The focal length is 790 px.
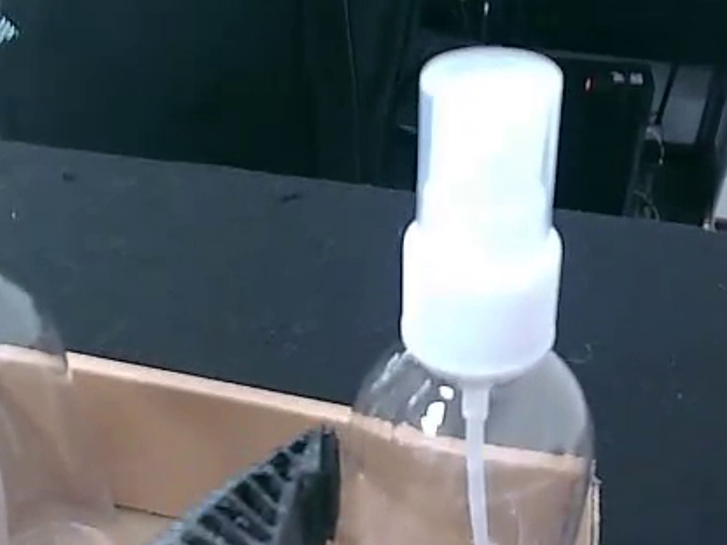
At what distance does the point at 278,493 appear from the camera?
0.109 meters

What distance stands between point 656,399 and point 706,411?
1.5 centimetres

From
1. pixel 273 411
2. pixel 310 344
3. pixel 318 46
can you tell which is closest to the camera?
pixel 273 411

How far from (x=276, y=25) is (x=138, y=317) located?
0.373 metres

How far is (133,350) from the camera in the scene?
0.264 m

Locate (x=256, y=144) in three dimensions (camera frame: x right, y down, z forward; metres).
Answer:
(-0.086, -0.103, 0.651)

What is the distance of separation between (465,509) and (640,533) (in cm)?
10.4

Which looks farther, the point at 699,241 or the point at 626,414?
the point at 699,241

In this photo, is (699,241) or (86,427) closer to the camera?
(86,427)

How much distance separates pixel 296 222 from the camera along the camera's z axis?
1.036 feet

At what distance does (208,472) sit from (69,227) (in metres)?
0.154

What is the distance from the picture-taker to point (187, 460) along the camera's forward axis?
0.677 feet

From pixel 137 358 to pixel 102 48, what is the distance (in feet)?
1.398

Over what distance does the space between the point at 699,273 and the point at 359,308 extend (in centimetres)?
13.0

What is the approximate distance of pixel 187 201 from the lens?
33.2cm

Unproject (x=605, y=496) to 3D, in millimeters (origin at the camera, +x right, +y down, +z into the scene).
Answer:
(68, 63, 216)

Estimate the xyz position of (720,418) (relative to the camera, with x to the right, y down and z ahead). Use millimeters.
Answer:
(110, 45, 238)

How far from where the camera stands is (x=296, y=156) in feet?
2.144

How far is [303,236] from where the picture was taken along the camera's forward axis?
1.011ft

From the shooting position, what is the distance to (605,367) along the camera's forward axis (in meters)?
0.256

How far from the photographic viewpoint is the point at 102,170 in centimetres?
35.7

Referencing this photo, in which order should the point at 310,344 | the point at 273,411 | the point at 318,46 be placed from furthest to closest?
the point at 318,46, the point at 310,344, the point at 273,411
